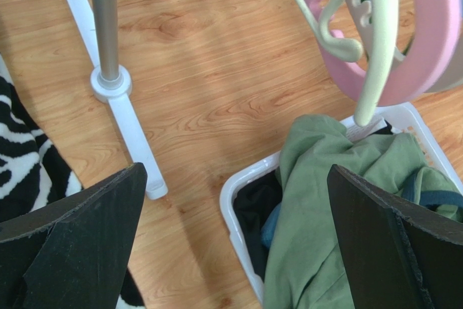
the basket seen at (228, 210) depth (from camera) (cm):
38.9
the basket seen at (228, 210) horizontal side vs hand:
left
